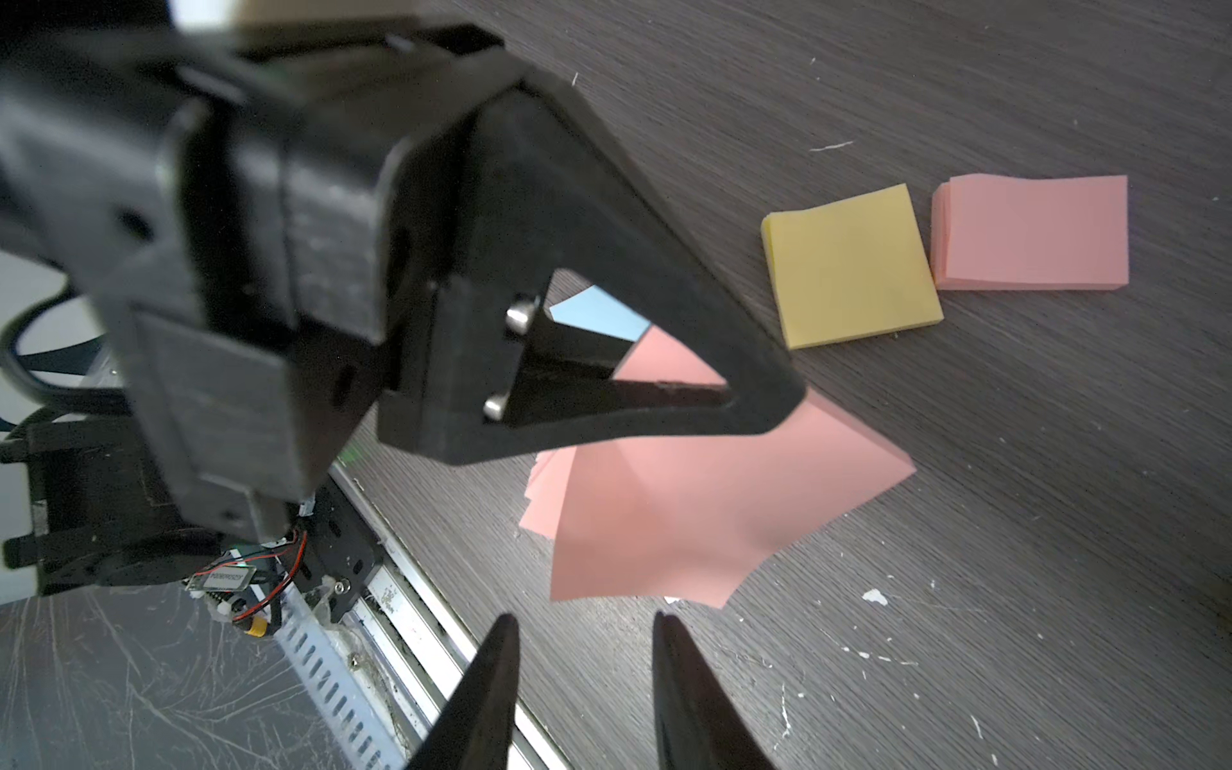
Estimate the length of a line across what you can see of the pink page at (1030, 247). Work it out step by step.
Actual size ~ 5.1 cm
Edge pixels: (1030, 289), (1031, 180)
Size in the image = sqrt((1031 - 1030)**2 + (289 - 180)**2) = 109 px
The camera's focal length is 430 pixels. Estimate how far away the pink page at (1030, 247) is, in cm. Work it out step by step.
Distance from the camera = focal length * actual size / size in the image = 430 * 5.1 / 109 = 20.1 cm
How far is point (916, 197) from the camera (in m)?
0.241
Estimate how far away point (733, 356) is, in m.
0.085
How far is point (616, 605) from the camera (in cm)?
26.6
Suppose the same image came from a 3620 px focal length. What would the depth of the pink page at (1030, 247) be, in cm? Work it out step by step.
Distance from the camera = focal length * actual size / size in the image = 3620 * 5.1 / 109 = 169.4 cm
